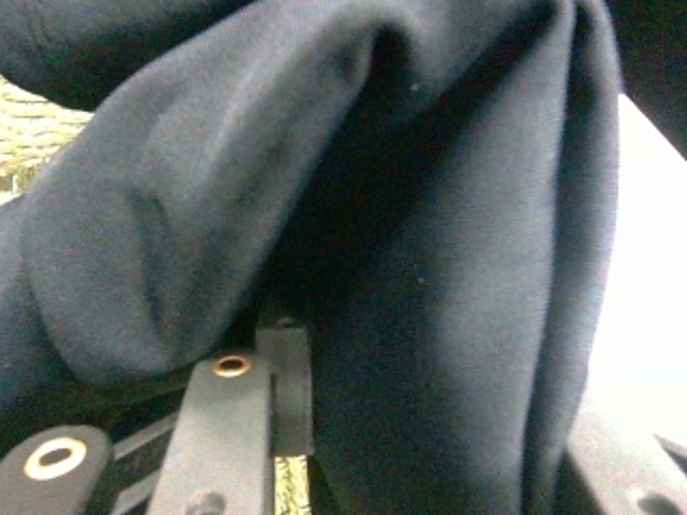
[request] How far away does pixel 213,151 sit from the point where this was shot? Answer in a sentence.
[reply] That's 6.1 cm.
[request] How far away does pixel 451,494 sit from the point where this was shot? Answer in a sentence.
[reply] That's 6.2 cm.
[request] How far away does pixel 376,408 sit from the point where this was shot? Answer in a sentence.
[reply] That's 7.2 cm.
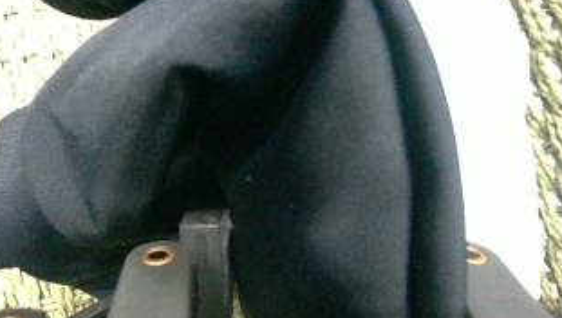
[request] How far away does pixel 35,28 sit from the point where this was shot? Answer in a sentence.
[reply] That's 19.3 cm.
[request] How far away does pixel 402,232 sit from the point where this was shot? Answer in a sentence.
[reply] That's 5.7 cm.
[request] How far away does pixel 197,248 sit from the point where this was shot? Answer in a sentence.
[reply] That's 8.0 cm.
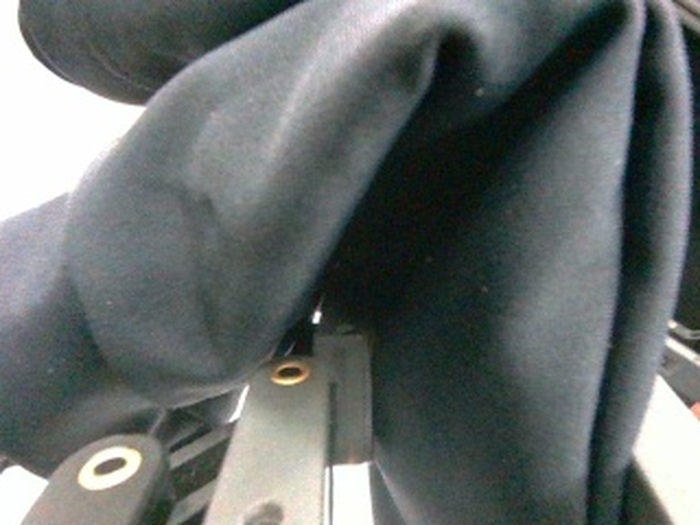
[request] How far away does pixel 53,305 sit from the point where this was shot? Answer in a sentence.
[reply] That's 9.6 cm.
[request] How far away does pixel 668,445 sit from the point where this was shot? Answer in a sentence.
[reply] That's 5.7 cm.
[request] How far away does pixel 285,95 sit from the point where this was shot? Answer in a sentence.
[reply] That's 6.4 cm.
